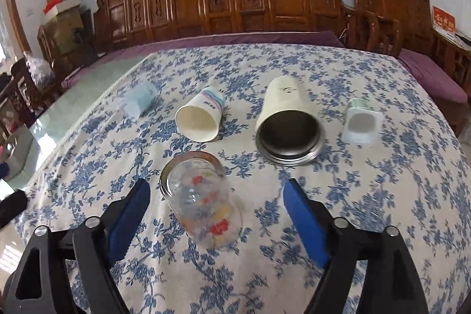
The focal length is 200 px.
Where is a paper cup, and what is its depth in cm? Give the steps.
Pixel: (200, 118)
Opposite edges: (177, 109), (222, 117)
Apparent size = sqrt((222 - 177)^2 + (117 - 109)^2) = 46 px
Real size ≈ 7.0 cm
Distance from the camera = focal length * real size / apparent size = 200 * 7.0 / 46 = 30.4 cm
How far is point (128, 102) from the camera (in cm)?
41.1
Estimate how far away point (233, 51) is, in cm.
62.9
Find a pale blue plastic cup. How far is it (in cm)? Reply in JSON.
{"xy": [138, 102], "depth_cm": 40.4}
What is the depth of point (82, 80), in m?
0.800
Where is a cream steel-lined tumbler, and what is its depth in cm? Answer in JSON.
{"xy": [288, 126], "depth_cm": 27.0}
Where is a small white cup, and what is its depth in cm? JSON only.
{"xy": [360, 121], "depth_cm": 24.6}
